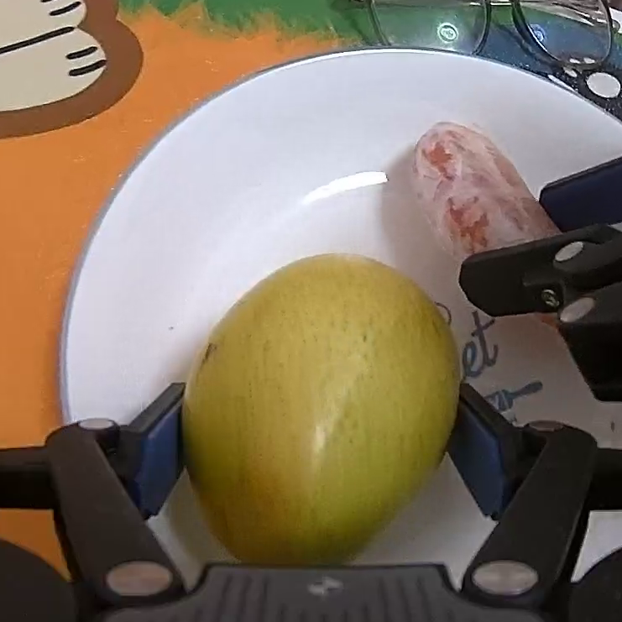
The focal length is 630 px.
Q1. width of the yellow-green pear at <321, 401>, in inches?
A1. Maybe 2.6 in.

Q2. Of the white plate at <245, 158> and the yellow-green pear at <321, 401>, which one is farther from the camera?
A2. The white plate is deeper.

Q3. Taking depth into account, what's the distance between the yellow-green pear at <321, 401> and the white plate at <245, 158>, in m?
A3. That's roughly 0.102 m.

